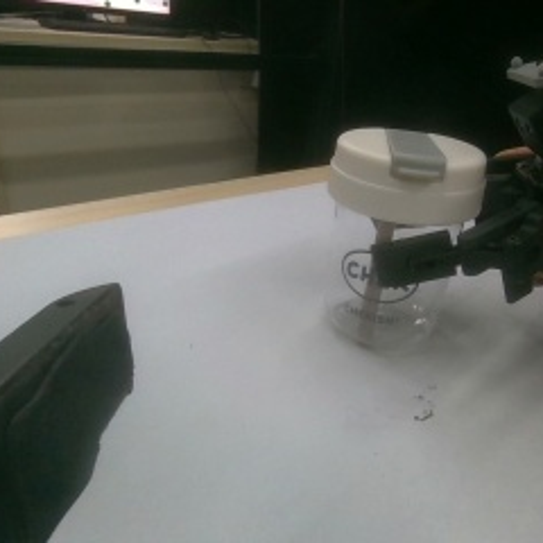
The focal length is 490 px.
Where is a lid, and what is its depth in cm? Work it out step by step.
Location: (408, 179)
Edges: (330, 169), (483, 186)
Span in pixels = sqrt((483 - 330)**2 + (186 - 169)**2) = 154 px
Actual span ~ 7.6 cm
Distance = focal length * actual span / span in pixels = 490 * 7.6 / 154 = 24.2 cm
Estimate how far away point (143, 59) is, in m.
1.098
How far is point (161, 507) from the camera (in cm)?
18.6
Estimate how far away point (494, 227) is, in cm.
22.9
